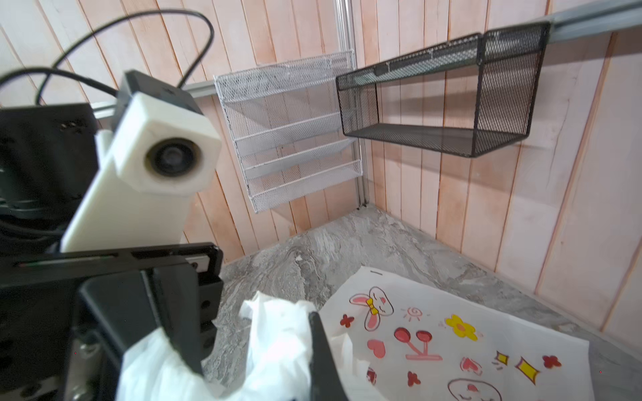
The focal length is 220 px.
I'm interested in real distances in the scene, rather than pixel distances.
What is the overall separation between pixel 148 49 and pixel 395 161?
0.66 m

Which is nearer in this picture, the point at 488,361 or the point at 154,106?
the point at 154,106

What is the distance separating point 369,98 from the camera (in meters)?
0.58

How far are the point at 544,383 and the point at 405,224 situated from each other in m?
0.38

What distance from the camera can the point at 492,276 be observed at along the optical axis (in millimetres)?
427

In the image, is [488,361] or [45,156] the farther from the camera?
[488,361]

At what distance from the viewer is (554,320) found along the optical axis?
33.7 centimetres

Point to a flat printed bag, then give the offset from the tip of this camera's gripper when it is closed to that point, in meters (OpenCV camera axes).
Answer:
(452, 329), offset (0.222, 0.140, 0.250)

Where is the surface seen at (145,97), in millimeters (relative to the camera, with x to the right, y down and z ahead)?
(-62, -36, 86)

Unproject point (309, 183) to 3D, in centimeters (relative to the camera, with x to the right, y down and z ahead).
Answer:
(0.3, -3.6, 62.3)

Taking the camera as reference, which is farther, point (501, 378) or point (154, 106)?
point (501, 378)

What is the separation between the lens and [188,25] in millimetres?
525

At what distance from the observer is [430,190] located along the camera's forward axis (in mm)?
551

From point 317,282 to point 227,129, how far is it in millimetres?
432

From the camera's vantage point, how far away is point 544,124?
0.33 metres

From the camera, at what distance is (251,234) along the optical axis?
71.3cm

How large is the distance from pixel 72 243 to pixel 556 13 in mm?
483

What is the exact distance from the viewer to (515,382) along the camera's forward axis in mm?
280
